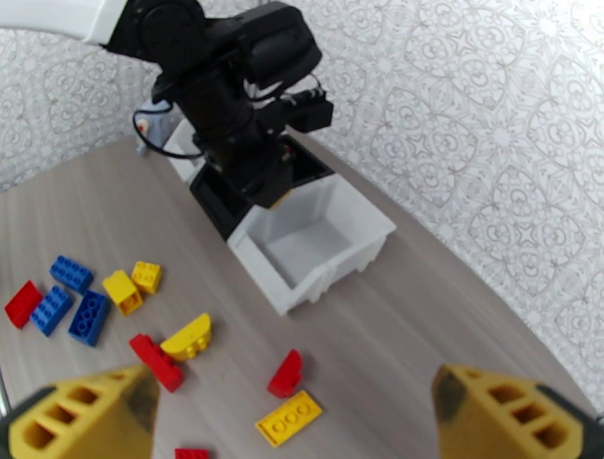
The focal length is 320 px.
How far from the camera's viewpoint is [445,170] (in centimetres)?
49.5

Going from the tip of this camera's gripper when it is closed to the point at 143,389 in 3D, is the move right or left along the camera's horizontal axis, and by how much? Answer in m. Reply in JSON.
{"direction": "left", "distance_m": 0.051}

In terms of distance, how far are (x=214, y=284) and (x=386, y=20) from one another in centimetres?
51.9

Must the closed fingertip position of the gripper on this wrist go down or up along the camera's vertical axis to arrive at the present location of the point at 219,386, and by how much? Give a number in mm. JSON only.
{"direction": "down", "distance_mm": 115}

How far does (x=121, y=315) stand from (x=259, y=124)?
271 millimetres

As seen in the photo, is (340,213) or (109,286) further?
(340,213)

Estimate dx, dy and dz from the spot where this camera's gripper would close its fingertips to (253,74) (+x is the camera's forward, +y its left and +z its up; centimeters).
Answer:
(13.5, 3.8, 17.3)

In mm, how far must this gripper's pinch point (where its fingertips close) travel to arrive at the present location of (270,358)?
261

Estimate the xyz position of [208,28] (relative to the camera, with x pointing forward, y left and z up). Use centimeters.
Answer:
(18.5, 6.6, 14.9)

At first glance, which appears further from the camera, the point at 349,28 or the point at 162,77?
the point at 349,28

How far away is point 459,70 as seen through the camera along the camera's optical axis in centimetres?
39.6

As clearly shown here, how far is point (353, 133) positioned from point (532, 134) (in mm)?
367

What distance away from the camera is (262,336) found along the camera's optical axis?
13.74 inches

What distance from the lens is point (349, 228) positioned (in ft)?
1.52

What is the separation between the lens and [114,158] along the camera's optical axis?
0.51m

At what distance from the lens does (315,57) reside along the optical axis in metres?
0.23

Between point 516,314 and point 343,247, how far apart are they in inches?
13.36

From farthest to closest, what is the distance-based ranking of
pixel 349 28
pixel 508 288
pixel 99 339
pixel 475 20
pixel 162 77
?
pixel 349 28, pixel 508 288, pixel 475 20, pixel 99 339, pixel 162 77

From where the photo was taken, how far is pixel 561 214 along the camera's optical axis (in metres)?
0.35

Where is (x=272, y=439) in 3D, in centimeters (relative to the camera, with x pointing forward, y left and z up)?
(26.1, 2.6, -20.7)

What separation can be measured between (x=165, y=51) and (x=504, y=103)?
0.45 meters

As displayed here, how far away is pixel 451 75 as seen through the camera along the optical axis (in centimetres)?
41.2

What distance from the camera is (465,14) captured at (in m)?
0.34

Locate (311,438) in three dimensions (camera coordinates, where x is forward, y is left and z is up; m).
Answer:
(0.274, -0.013, -0.214)

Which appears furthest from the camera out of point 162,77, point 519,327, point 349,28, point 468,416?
point 349,28
